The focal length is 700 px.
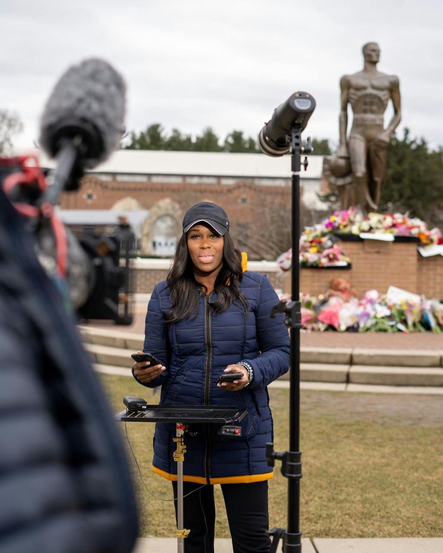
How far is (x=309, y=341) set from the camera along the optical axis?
34.0ft

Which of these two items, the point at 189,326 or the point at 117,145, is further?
the point at 189,326

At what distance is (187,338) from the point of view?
3.03 meters

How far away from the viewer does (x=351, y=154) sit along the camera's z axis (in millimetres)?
13281

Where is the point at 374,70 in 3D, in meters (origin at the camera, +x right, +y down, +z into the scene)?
(2.84, -3.83, 13.05)

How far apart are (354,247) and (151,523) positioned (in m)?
9.12

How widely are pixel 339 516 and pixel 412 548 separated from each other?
662mm

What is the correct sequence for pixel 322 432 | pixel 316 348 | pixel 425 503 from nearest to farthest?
pixel 425 503 → pixel 322 432 → pixel 316 348

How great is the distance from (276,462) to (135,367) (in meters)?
2.95

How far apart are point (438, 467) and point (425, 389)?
3.09 m

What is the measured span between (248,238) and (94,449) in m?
29.9

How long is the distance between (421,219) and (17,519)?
36.1 m

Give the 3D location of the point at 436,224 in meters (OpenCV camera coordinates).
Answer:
(10.53, -2.58, 34.47)

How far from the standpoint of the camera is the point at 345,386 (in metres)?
8.58

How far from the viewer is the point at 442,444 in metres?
6.14

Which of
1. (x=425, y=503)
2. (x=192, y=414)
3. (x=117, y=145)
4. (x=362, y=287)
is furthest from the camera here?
(x=362, y=287)

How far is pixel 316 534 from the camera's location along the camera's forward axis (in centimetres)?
418

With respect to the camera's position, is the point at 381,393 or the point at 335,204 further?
the point at 335,204

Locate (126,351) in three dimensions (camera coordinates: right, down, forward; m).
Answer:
(-1.38, 1.09, 10.23)

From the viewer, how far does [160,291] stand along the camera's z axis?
3182 mm

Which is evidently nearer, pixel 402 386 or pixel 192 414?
pixel 192 414

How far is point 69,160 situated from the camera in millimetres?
819

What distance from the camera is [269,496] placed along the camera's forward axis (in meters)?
4.86
